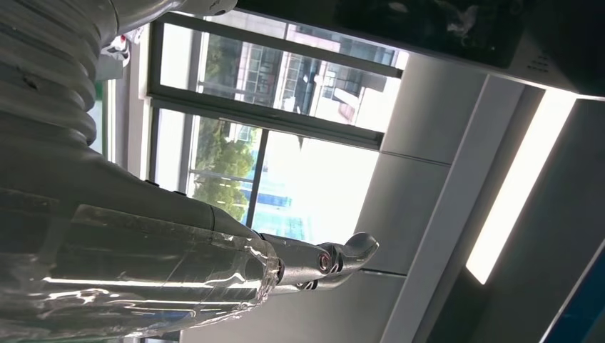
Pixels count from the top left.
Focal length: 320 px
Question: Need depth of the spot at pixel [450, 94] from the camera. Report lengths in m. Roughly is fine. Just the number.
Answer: 2.6

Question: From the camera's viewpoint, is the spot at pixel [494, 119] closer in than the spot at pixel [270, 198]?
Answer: Yes

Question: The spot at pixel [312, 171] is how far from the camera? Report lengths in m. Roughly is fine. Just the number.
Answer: 3.0

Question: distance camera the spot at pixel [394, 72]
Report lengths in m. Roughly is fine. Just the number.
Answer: 2.7

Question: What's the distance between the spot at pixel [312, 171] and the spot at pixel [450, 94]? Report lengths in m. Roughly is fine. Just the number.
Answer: 1.3

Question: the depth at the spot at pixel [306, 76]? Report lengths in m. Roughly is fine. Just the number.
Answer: 2.8

